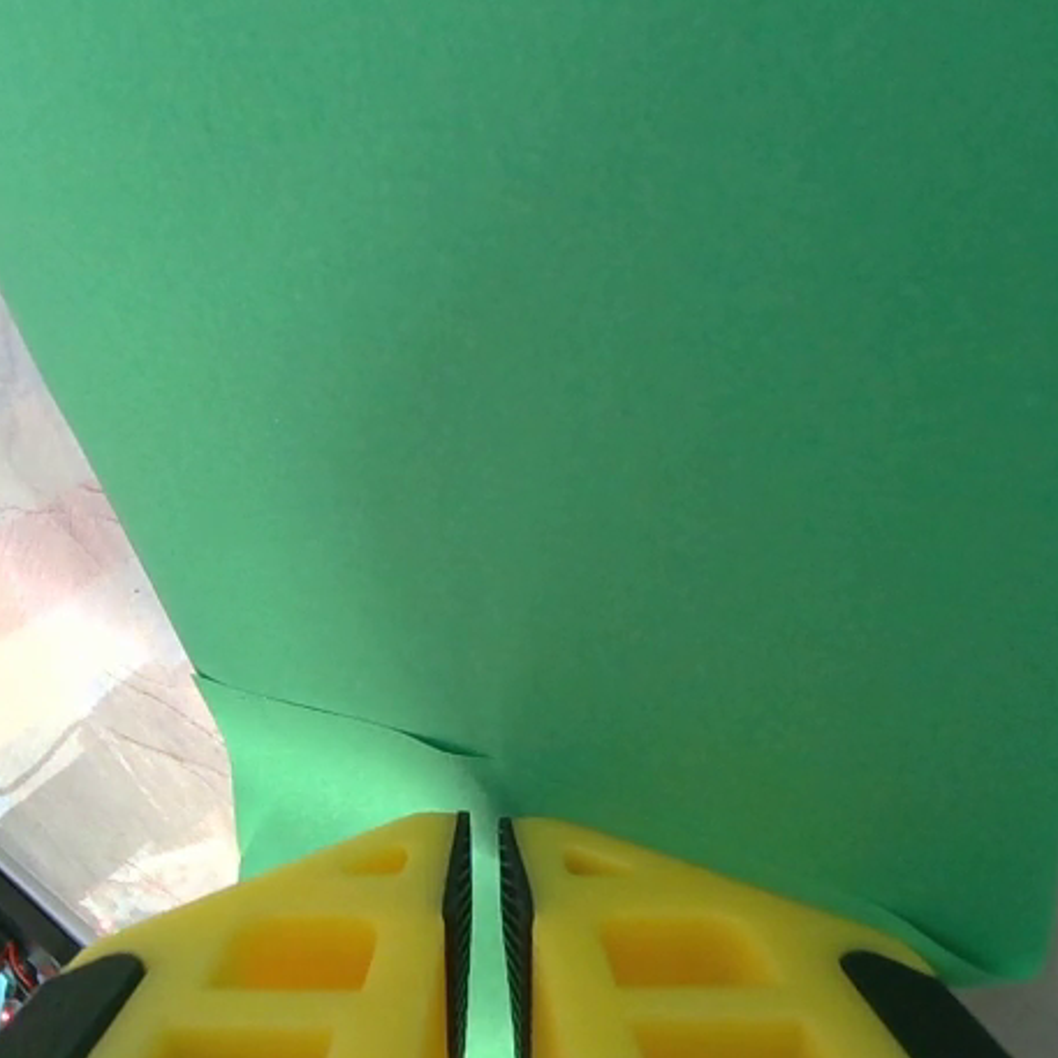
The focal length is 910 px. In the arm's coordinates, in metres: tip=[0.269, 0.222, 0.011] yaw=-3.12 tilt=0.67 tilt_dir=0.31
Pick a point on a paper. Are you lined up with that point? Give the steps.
Paper: at (556, 350)
Going straight down, the gripper lands at: (504, 840)
Error right in the image ≈ 0.005 m
Error up in the image ≈ 0.058 m
Image right, in the arm's axes = (cos(yaw), sin(yaw)) = (cos(-3.12), sin(-3.12)) = (-1.000, -0.022)
Image up, in the arm's axes = (-sin(yaw), cos(yaw)) = (0.022, -1.000)
Move = error right × image right + error up × image up = 0.005 × (-1.000, -0.022) + 0.058 × (0.022, -1.000) = (-0.004, -0.058) m
Goal = tip + move = (0.269, 0.222) + (-0.004, -0.058) = (0.265, 0.164) m
Length of the move = √((-0.004)² + (-0.058)²) = 0.058 m
Lined up (within 0.02 m)? 0.058 ≥ 0.02, so no
